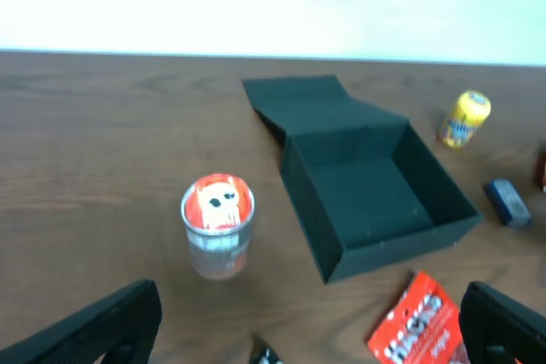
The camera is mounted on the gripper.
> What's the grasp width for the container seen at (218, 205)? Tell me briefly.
It measures about 6.0 cm.
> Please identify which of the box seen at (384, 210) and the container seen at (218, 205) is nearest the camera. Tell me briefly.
The container is closest.
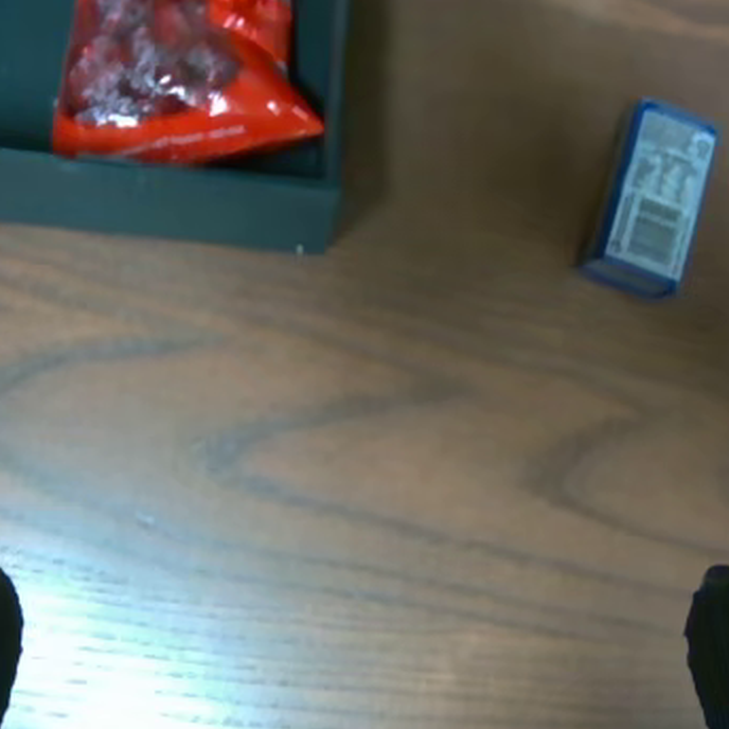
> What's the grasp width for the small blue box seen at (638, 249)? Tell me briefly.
It measures about 3.9 cm.
